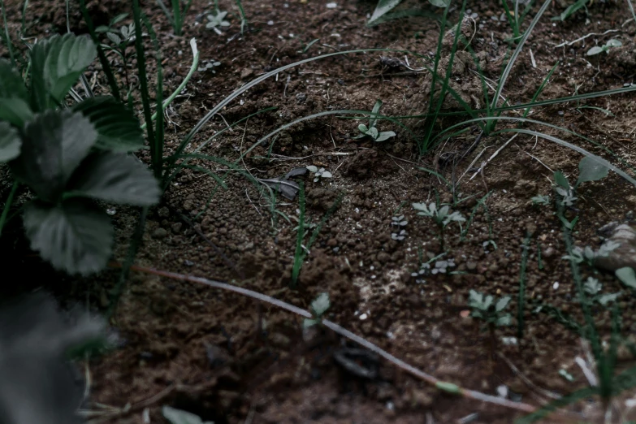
<question>The tiny sprout in dirt seen at 439,216 is how far from the weed seedling seen at 490,313, in cm?</question>
<answer>8 cm</answer>
<question>Has the tiny sprout in dirt seen at 439,216 got more than 20 cm of space between it and the camera? Answer yes or no.</question>
<answer>yes</answer>
<question>Is the spot at pixel 437,262 at less than 70 cm from the camera? Answer yes or no.</question>
<answer>yes</answer>
<question>What's the depth to the weed seedling seen at 490,313, in cm?</question>
<answer>49 cm</answer>
